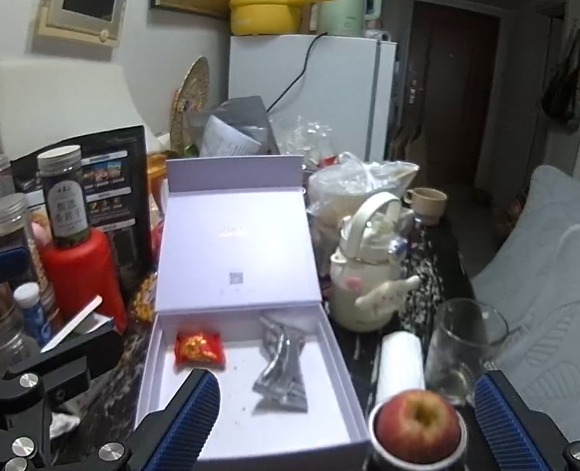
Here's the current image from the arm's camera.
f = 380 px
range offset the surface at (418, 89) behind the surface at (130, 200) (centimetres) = 297.5
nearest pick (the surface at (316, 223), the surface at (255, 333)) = surface at (255, 333)
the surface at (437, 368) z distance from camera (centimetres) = 38.0
